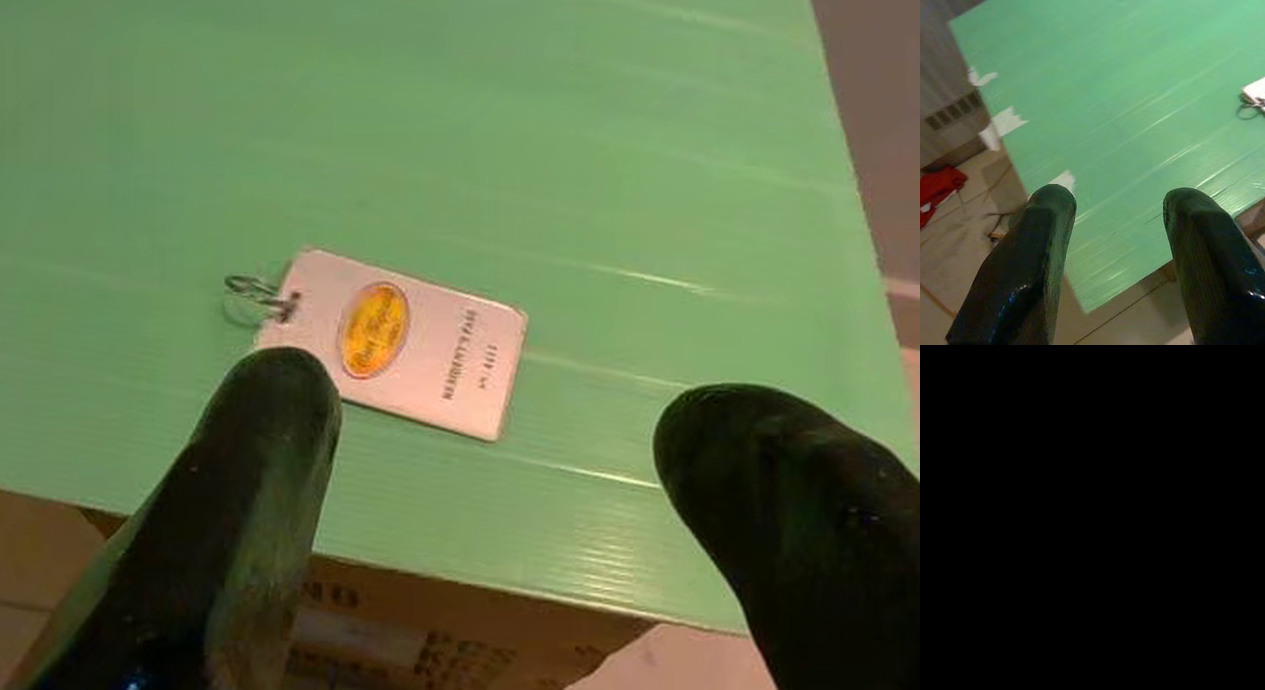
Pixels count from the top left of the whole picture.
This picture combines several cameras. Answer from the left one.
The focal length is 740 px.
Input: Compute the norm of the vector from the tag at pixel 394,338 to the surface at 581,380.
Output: Approx. 0.056 meters
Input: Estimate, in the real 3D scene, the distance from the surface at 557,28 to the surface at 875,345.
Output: Approx. 0.188 meters
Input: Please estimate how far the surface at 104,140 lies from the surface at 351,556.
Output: Approx. 0.165 meters
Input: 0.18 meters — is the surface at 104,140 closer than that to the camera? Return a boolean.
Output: False
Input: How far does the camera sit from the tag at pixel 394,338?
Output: Approx. 0.216 meters
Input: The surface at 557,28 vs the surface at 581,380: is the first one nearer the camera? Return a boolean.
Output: False
